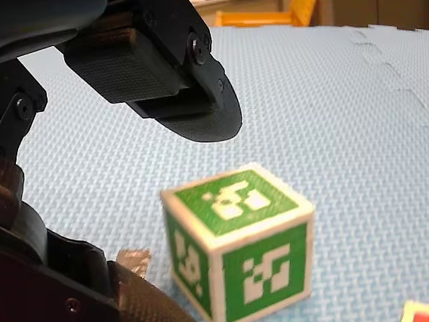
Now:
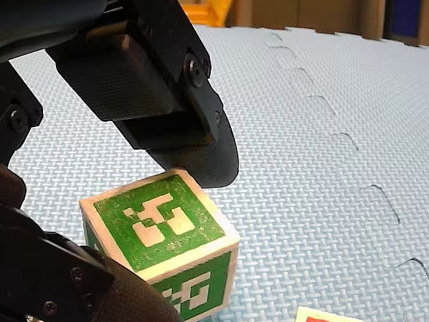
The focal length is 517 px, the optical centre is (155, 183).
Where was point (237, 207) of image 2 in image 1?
[333, 204]
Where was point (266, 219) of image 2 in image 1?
[363, 215]
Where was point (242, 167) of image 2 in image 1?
[337, 162]
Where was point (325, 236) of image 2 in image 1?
[423, 232]
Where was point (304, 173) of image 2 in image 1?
[398, 166]
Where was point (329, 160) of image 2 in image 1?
[423, 152]
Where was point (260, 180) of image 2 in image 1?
[355, 175]
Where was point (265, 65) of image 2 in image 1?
[352, 61]
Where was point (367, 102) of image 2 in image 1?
out of view
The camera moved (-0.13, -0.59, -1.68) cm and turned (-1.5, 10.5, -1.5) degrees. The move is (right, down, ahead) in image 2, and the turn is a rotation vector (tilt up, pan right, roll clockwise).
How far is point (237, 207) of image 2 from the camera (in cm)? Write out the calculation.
In image 1: (333, 204)
Lens distortion: too large to triangulate
Estimated depth ~ 21.1 cm
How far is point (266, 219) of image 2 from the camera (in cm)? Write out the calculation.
In image 1: (363, 215)
Lens distortion: too large to triangulate
Estimated depth ~ 20.3 cm
